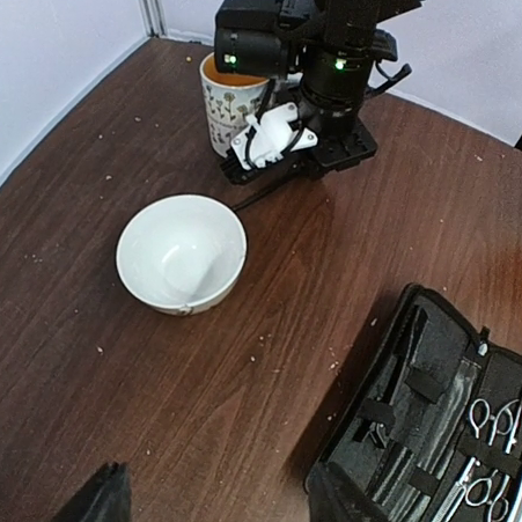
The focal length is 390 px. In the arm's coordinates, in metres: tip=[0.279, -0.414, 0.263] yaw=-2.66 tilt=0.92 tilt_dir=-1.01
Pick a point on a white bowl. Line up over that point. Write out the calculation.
White bowl: pixel (181, 251)
Going straight down, the gripper lands at: (246, 476)
Gap right in the picture ≈ -0.062 m
Gap up in the picture ≈ 0.216 m
Picture right, in the arm's axes = (cos(yaw), sin(yaw)) = (cos(-2.66), sin(-2.66)) = (-0.886, -0.463)
Picture up, in the arm's axes = (-sin(yaw), cos(yaw)) = (0.463, -0.886)
Move = gap right × picture right + gap up × picture up = -0.062 × (-0.886, -0.463) + 0.216 × (0.463, -0.886) = (0.155, -0.163) m
New position = tip + move = (0.279, -0.414) + (0.155, -0.163) = (0.434, -0.577) m
Length of the move = √(0.155² + (-0.163)²) = 0.225 m
Already lined up (within 0.02 m)? 0.225 ≥ 0.02, so no
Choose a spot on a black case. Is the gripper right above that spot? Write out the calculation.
Black case: pixel (403, 442)
Going straight down, the gripper lands at: (246, 476)
Gap right in the picture ≈ 0.140 m
Gap up in the picture ≈ 0.019 m
Picture right, in the arm's axes = (cos(yaw), sin(yaw)) = (cos(-2.66), sin(-2.66)) = (-0.886, -0.463)
Picture up, in the arm's axes = (-sin(yaw), cos(yaw)) = (0.463, -0.886)
Move = gap right × picture right + gap up × picture up = 0.140 × (-0.886, -0.463) + 0.019 × (0.463, -0.886) = (-0.115, -0.082) m
New position = tip + move = (0.279, -0.414) + (-0.115, -0.082) = (0.164, -0.496) m
Length of the move = √((-0.115)² + (-0.082)²) = 0.141 m
Lined up (within 0.02 m)? 0.141 ≥ 0.02, so no
